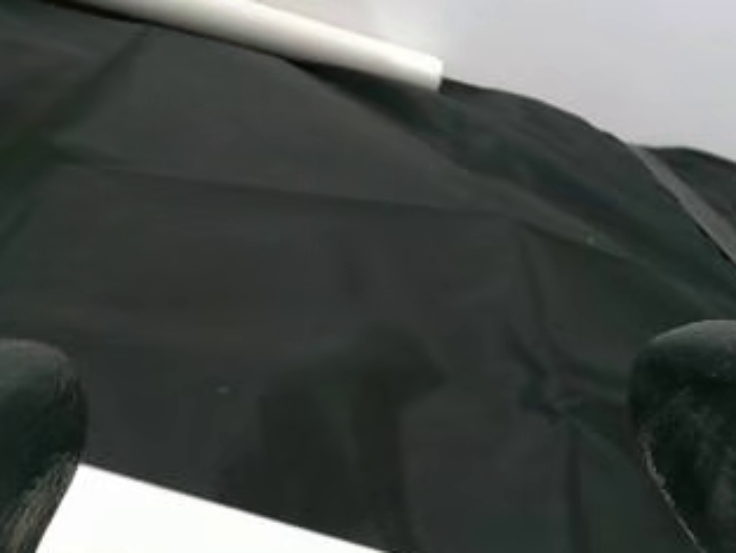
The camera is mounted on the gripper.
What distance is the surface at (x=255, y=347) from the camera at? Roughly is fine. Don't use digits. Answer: twenty-seven centimetres
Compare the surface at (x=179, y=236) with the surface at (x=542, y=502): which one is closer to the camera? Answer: the surface at (x=542, y=502)
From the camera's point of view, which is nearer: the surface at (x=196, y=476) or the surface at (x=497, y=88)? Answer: the surface at (x=196, y=476)
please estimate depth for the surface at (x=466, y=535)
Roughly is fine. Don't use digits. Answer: twenty-two centimetres
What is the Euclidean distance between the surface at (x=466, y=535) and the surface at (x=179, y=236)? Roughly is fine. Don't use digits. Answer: fifteen centimetres
